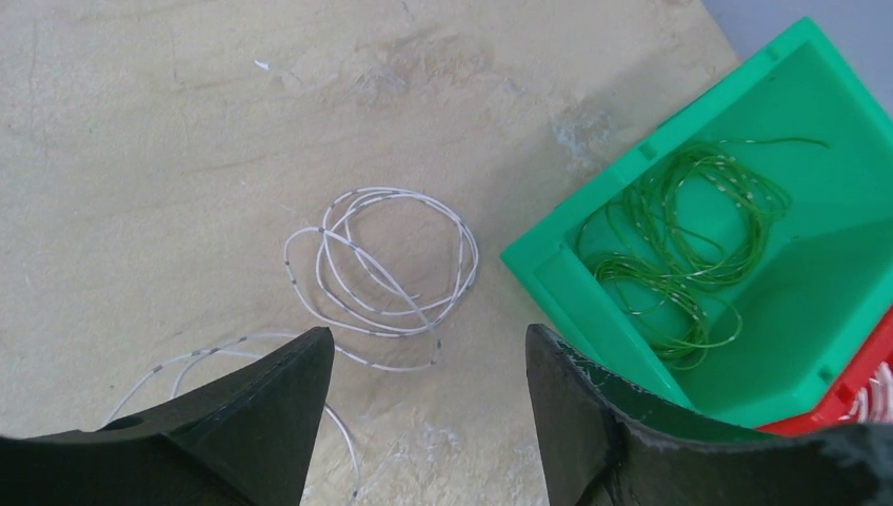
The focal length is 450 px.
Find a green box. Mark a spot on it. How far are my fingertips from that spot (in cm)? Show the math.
Where the fingertips would meet: at (429, 334), depth: about 14.8 cm
Green box: at (813, 299), depth: about 21.3 cm
Forward = object depth - fingertip depth = 21.3 - 14.8 = 6.5 cm
Right of the fingertips: about 17.9 cm
Down from the fingertips: about -0.5 cm
Distance = sqrt(forward^2 + right^2 + down^2) = sqrt(6.5^2 + 17.9^2 + (-0.5)^2) = 19.1 cm
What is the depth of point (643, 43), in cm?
29.4
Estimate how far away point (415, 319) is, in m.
0.225
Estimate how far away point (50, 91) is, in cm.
20.9
